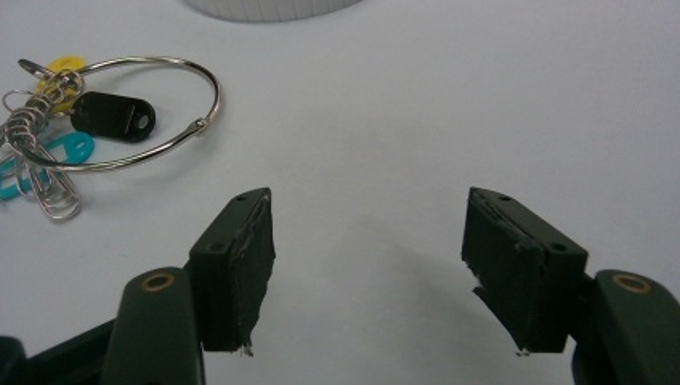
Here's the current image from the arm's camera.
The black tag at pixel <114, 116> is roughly 20 mm across.
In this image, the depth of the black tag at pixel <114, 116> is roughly 166 mm.
